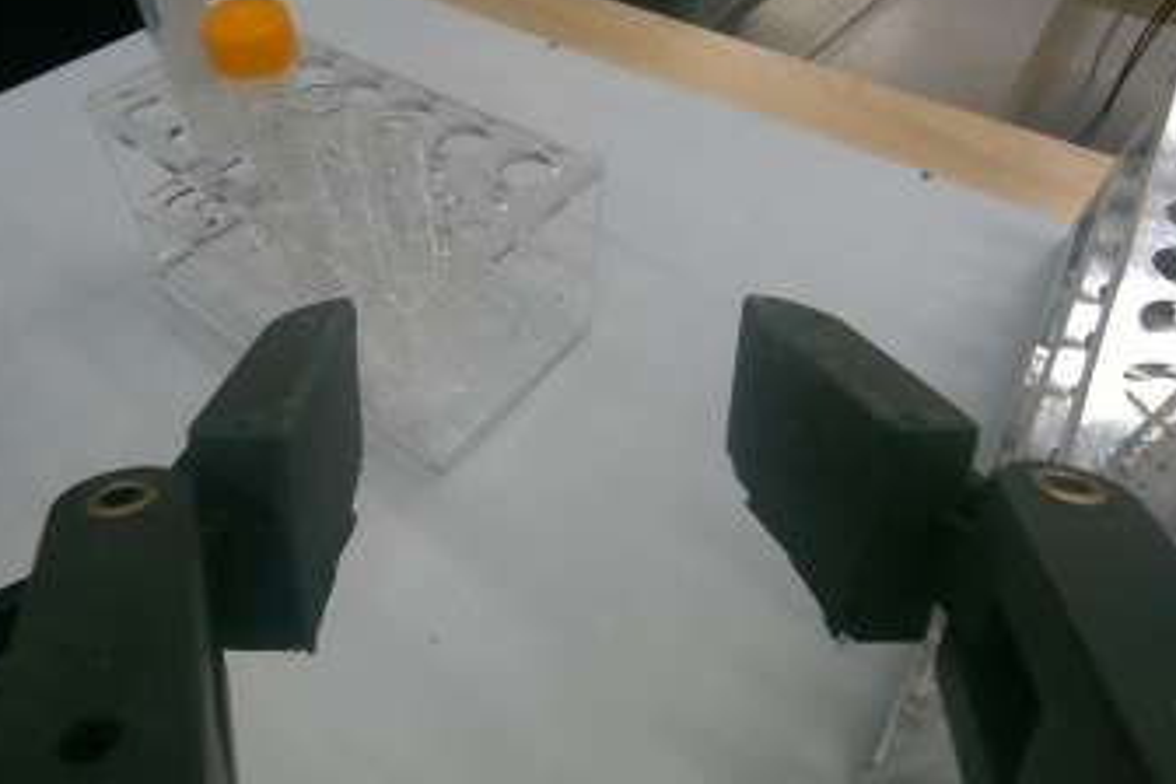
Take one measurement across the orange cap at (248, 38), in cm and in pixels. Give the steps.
True span: about 2.1 cm
Endpoints: (204, 38), (295, 38)
Span in the image = 295 - 204 = 91 px
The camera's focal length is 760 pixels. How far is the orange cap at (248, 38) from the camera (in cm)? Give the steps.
Distance from the camera = focal length * true span / span in the image = 760 * 2.1 / 91 = 17.5 cm
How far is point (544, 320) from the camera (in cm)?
26.8
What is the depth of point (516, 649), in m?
0.202
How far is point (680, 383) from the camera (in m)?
0.259
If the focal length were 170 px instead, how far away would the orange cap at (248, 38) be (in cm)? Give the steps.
Distance from the camera = focal length * true span / span in the image = 170 * 2.1 / 91 = 3.9 cm
